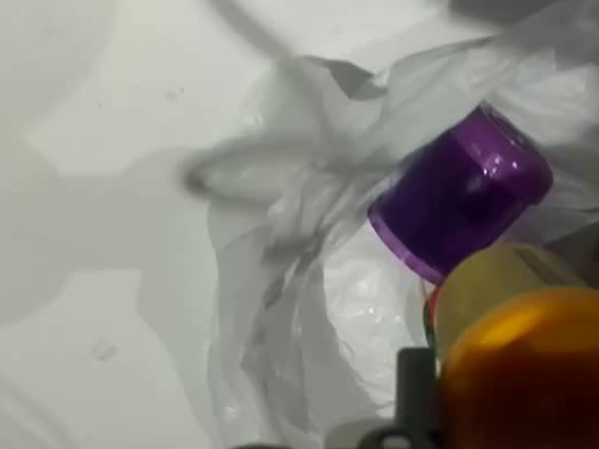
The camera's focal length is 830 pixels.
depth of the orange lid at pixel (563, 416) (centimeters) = 15
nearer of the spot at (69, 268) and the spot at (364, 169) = spot at (364, 169)
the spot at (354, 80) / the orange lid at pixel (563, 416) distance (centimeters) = 20
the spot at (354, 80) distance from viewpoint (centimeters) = 32
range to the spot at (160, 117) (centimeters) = 34
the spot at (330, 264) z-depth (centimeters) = 35
